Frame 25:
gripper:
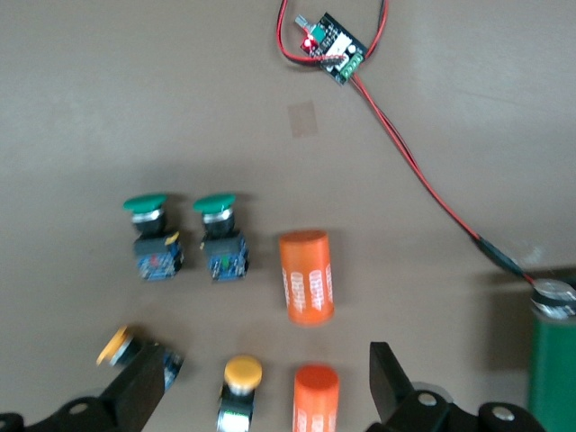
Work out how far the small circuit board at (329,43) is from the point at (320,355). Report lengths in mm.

Around 308 millimetres

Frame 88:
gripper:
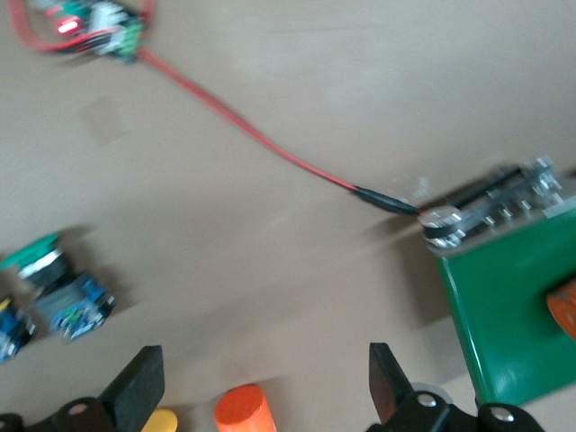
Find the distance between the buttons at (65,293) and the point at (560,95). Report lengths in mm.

Around 433 millimetres

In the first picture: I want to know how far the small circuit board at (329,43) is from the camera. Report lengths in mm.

Around 291 millimetres

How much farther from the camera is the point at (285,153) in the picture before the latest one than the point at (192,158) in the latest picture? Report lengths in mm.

51 millimetres

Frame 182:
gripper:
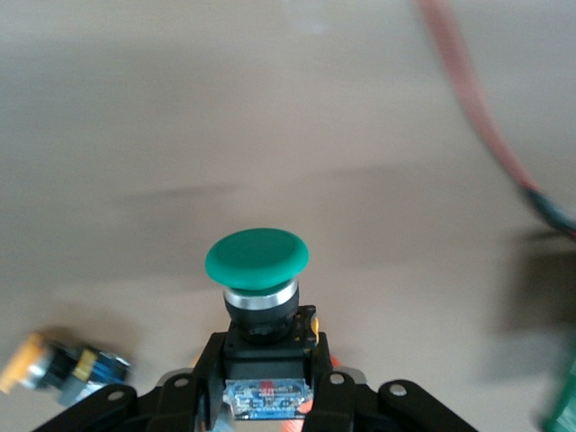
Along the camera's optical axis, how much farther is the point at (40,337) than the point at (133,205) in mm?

Around 41 millimetres

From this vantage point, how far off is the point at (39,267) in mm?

Around 239 millimetres

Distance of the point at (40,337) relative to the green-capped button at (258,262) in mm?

Around 240 millimetres

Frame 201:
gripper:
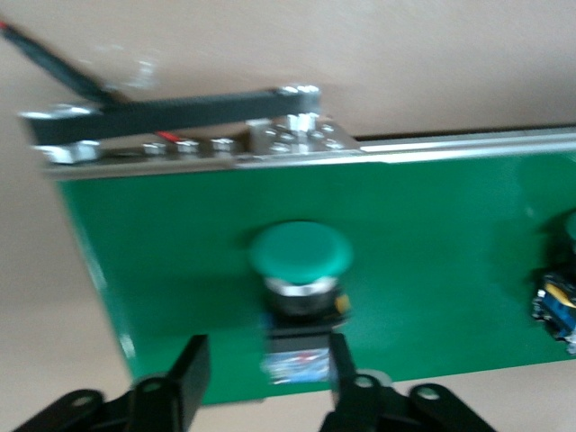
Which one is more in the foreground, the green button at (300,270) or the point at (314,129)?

The green button at (300,270)

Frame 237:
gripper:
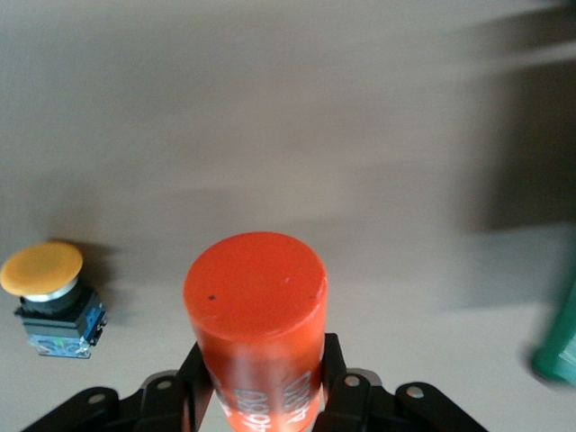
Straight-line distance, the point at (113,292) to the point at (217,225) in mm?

Around 97 millimetres

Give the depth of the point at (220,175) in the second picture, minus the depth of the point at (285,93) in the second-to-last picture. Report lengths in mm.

113 millimetres

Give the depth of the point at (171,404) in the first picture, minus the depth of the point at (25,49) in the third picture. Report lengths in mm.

225 millimetres

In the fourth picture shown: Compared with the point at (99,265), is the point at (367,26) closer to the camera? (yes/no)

No

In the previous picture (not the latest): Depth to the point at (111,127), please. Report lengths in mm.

Around 141 millimetres

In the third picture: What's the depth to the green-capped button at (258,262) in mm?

Around 126 millimetres

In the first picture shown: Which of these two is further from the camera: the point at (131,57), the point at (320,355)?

The point at (320,355)

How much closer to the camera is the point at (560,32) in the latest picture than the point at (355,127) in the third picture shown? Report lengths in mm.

67 millimetres

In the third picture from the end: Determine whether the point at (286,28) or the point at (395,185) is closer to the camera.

The point at (286,28)

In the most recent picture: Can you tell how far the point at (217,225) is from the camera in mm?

Around 206 millimetres

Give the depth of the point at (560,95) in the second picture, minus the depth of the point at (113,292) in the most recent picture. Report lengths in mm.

58 millimetres

